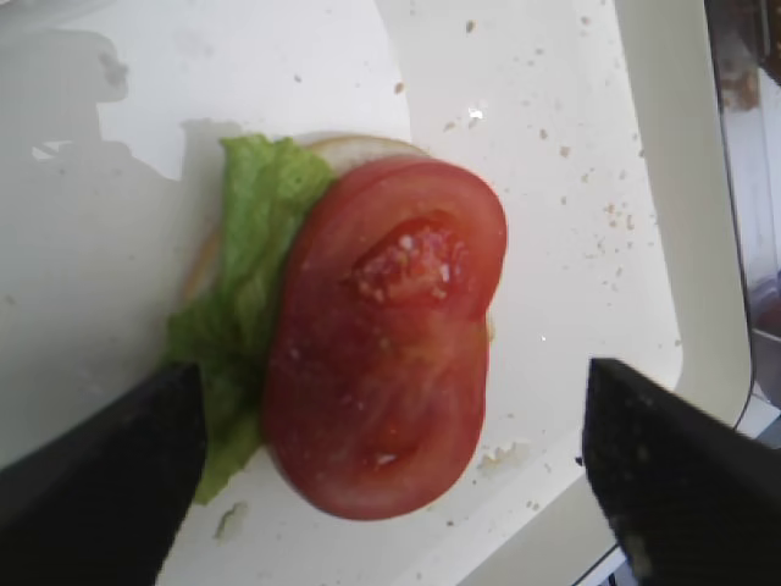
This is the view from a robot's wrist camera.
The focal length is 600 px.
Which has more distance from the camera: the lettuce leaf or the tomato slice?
The tomato slice is further away.
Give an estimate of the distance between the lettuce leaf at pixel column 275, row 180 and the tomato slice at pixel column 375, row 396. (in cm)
About 5.7 centimeters.
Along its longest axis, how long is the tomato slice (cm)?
Maybe 8.9 centimeters.
